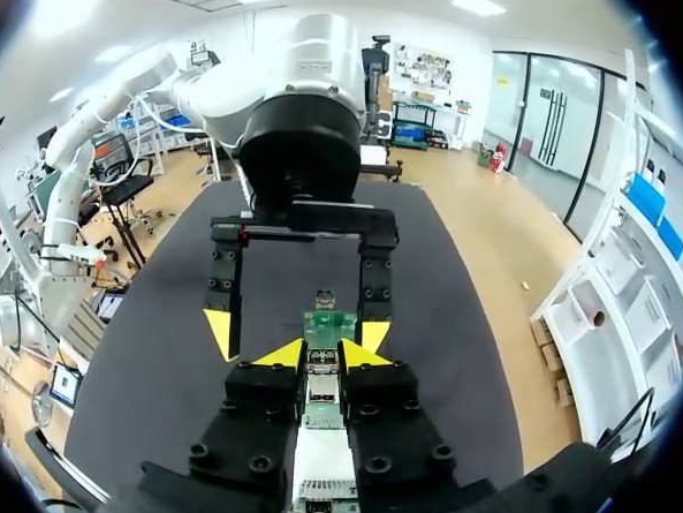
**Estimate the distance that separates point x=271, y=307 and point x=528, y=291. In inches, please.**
68.0

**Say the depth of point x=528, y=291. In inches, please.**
52.3

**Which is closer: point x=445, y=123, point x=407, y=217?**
point x=407, y=217

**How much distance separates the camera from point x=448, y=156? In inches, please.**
127.8

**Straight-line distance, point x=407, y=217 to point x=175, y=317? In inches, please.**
20.9

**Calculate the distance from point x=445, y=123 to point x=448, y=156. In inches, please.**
29.3

